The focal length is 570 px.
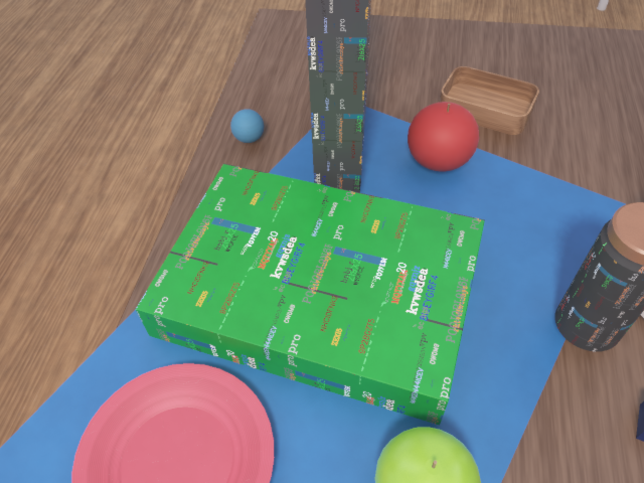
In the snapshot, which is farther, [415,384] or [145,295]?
[145,295]

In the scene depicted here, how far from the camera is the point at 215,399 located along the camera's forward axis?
0.513 m

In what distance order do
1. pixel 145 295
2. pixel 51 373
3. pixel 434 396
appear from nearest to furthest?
pixel 434 396, pixel 145 295, pixel 51 373

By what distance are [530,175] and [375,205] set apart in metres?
0.219

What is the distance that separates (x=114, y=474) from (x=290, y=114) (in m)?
0.495

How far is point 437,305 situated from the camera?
52.0 cm

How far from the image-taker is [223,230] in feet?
1.903

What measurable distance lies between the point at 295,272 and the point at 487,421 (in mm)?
217

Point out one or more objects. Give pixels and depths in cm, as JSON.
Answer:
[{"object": "box", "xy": [321, 288], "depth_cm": 53.4}, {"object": "tray", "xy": [492, 97], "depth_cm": 78.3}, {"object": "ball", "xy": [247, 126], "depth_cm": 71.1}]

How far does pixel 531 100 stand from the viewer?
0.767 meters

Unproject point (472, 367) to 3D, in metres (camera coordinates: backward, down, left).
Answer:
(-0.538, 0.118, -0.140)

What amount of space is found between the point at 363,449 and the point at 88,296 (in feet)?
3.459

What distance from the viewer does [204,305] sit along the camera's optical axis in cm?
52.5

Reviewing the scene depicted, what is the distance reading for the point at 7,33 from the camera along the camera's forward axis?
209.5 cm

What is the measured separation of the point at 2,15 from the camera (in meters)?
2.177

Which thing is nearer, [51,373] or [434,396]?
[434,396]

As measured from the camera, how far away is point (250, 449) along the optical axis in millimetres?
484

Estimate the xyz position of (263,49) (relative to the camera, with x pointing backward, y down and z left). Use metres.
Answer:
(-0.874, -0.295, 0.091)
